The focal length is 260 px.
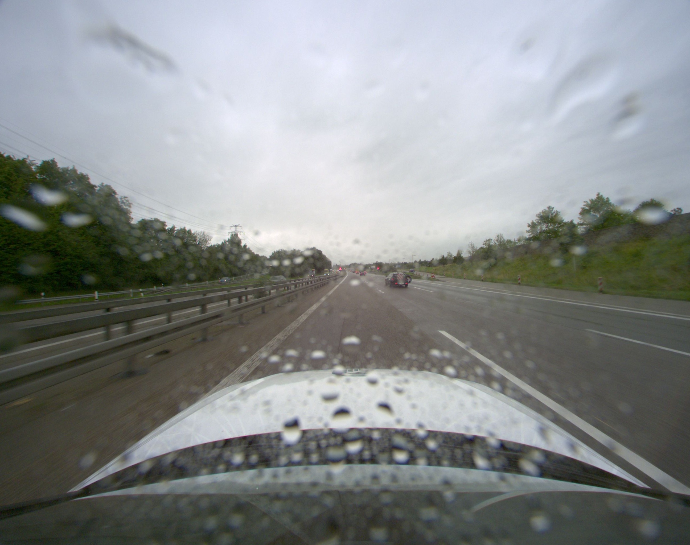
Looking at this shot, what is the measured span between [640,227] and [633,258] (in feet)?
15.0

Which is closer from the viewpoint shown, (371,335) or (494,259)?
(371,335)

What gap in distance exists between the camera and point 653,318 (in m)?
7.69

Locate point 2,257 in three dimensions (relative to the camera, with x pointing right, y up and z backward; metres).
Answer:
(-34.20, 1.27, -25.40)

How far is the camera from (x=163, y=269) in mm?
51971

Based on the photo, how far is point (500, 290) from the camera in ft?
62.5

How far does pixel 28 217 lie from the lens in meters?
29.7

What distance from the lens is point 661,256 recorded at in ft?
64.7

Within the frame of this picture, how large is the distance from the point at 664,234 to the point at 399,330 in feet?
98.4

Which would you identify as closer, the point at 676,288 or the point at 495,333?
the point at 495,333

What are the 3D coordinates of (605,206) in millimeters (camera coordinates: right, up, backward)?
(37609, 9344, -38018)

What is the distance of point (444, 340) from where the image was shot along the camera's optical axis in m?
5.69

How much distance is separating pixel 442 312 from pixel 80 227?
146ft

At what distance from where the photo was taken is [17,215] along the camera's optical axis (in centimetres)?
2677

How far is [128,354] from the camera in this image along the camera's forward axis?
11.8ft

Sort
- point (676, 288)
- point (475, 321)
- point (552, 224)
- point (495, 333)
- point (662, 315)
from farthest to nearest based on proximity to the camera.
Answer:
point (552, 224), point (676, 288), point (662, 315), point (475, 321), point (495, 333)

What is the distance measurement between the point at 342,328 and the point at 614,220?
4983cm

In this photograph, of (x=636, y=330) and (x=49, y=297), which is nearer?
(x=636, y=330)

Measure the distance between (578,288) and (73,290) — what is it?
180 feet

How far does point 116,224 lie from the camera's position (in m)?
36.4

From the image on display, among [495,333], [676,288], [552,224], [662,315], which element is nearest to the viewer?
[495,333]

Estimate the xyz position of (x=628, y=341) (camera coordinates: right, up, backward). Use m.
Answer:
(5.74, -1.43, -5.32)

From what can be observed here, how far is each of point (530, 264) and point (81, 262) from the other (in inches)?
2454
